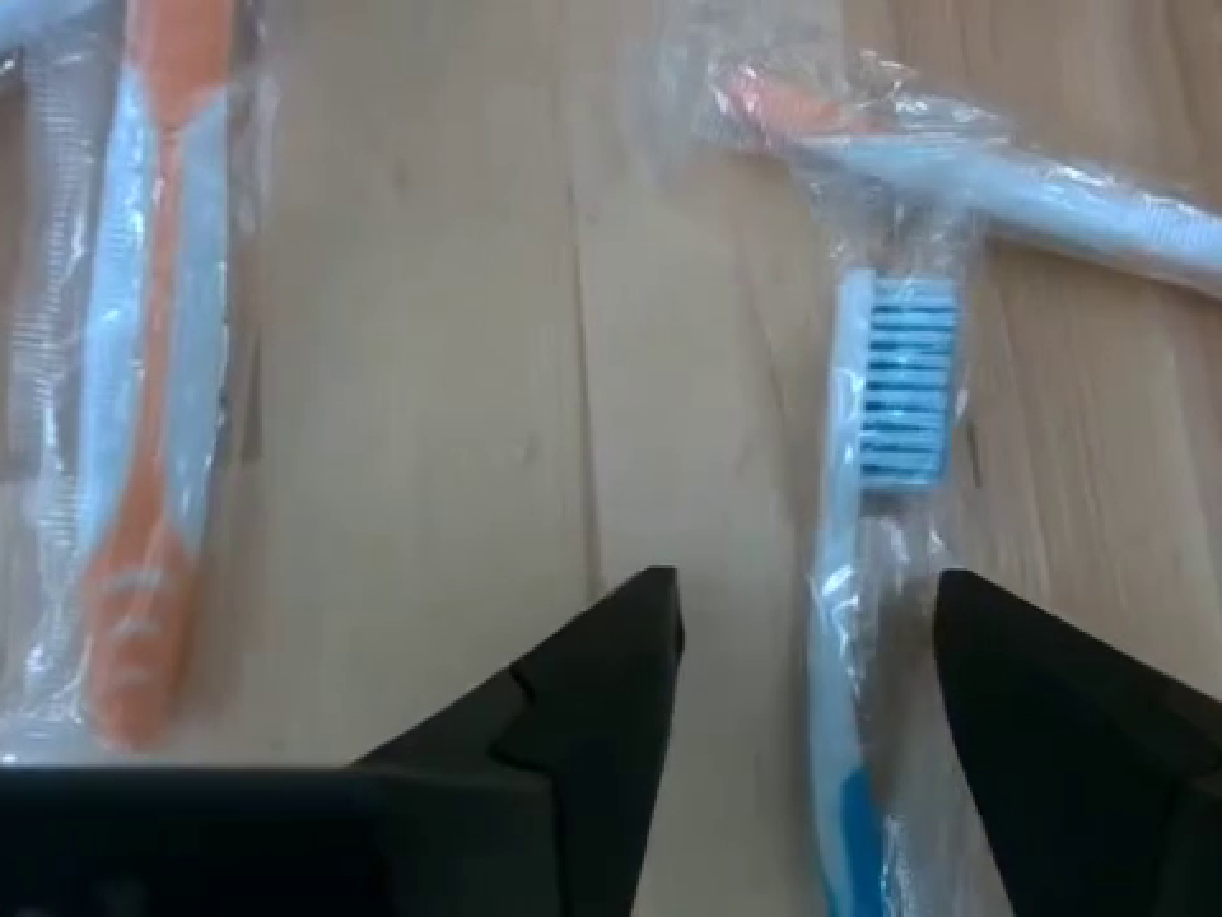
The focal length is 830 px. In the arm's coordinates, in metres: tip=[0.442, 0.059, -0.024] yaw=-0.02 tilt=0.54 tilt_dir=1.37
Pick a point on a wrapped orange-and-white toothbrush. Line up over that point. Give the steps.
Wrapped orange-and-white toothbrush: at (146, 383)
Spot straight below the gripper: (808, 602)
Error right in the picture ≈ -0.073 m
Error up in the picture ≈ 0.022 m
Picture right, in the arm's axes = (cos(yaw), sin(yaw)) = (cos(-0.02), sin(-0.02)) = (1.000, -0.020)
Picture up, in the arm's axes = (-sin(yaw), cos(yaw)) = (0.020, 1.000)
Move = error right × picture right + error up × picture up = -0.073 × (1.000, -0.020) + 0.022 × (0.020, 1.000) = (-0.073, 0.023) m
Target = tip + move = (0.442, 0.059) + (-0.073, 0.023) = (0.369, 0.082) m
Distance to move = √((-0.073)² + 0.023²) = 0.077 m
Lined up before moving (within 0.02 m)? 0.077 ≥ 0.02, so no
